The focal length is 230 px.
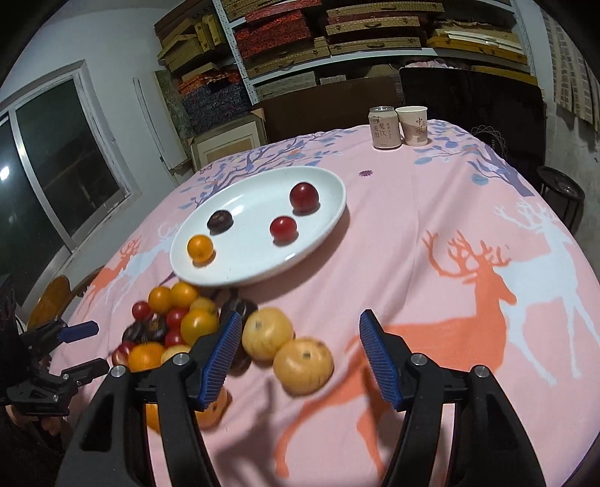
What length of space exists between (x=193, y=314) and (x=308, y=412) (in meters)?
0.127

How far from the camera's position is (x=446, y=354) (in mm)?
134

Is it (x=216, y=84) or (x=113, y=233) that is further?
(x=216, y=84)

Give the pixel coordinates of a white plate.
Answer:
(240, 270)

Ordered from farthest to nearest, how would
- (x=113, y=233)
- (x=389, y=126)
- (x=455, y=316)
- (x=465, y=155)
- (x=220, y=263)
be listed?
(x=113, y=233) > (x=389, y=126) > (x=465, y=155) > (x=220, y=263) > (x=455, y=316)

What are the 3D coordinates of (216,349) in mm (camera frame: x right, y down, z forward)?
(-34, 38, 82)

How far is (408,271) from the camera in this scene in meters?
0.182

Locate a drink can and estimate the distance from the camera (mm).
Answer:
(384, 127), 402 mm

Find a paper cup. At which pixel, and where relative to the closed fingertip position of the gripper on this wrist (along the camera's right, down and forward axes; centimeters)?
(412, 125), offset (23.1, -30.9, 25.7)

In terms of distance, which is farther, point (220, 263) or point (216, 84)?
point (216, 84)

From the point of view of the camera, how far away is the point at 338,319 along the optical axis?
18.3cm

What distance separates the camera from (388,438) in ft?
0.343

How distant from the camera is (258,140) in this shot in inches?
52.35

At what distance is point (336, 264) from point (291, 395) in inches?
5.25

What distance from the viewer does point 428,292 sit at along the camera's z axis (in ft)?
0.585

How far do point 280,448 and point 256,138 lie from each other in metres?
1.525

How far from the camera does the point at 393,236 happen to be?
9.23 inches

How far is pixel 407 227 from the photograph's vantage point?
238 millimetres

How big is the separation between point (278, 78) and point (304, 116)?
330 mm

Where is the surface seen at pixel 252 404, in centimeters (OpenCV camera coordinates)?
(-3.7, 11.3, 14.6)
